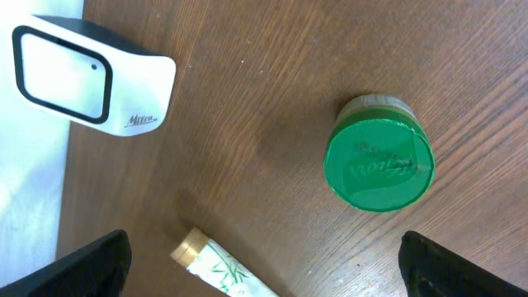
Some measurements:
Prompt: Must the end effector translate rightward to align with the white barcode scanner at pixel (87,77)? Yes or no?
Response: no

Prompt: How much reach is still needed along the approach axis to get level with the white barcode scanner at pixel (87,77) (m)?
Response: about 0.176 metres

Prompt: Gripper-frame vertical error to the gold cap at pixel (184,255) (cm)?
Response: down by 18.3 centimetres

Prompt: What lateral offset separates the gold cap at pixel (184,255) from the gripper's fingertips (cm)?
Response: left by 9.5 centimetres

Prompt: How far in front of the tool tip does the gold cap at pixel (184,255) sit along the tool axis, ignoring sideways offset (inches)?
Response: about 6.7 inches

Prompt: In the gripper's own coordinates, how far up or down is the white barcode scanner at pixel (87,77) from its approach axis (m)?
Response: up by 0.029 metres

